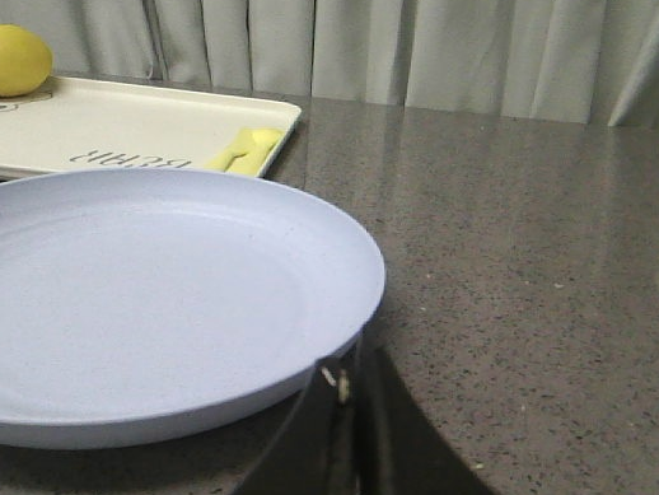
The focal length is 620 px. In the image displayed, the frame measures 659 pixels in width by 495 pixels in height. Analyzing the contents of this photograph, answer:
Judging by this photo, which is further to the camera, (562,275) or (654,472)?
(562,275)

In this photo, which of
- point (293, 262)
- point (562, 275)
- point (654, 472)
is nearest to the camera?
point (654, 472)

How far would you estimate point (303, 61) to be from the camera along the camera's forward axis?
73.5cm

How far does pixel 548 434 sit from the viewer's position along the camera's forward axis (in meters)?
0.242

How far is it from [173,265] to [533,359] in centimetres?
18.7

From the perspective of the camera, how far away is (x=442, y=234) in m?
0.406

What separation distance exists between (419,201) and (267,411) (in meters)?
0.253

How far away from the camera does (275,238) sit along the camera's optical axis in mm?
358

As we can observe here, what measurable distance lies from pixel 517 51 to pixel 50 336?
1.959ft

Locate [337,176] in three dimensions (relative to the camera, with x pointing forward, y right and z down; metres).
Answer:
(0.492, 0.007, -0.056)

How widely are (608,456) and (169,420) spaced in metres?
0.160

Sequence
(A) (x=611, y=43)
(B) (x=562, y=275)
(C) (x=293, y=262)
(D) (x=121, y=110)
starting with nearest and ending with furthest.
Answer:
1. (C) (x=293, y=262)
2. (B) (x=562, y=275)
3. (D) (x=121, y=110)
4. (A) (x=611, y=43)

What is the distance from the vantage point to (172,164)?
0.479 meters

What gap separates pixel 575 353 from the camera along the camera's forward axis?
29.4 cm

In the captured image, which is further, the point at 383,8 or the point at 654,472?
the point at 383,8

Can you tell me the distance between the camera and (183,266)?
33.5cm

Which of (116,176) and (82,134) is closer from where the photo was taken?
(116,176)

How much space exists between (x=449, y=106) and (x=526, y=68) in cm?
9.3

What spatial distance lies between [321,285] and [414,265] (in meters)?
0.072

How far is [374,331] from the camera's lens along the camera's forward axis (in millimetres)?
299

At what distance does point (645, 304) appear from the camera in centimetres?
34.1

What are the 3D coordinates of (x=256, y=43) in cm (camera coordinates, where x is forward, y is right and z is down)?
(73.1, -8.5, -23.8)

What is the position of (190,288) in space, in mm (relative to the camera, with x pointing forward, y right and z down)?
(316, -70, 20)
